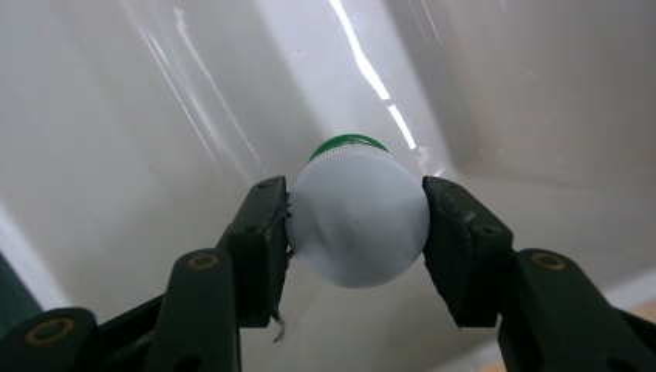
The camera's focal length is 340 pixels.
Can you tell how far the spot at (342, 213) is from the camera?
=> 9.1 cm
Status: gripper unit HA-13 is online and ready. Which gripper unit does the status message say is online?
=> The status message says gripper unit HA-13 is online.
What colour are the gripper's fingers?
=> The gripper's fingers are black.
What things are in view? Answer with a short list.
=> gripper fingers, round-topped object, shiny pale surface
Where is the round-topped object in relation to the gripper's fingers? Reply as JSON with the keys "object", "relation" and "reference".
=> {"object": "round-topped object", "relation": "between", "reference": "gripper fingers"}
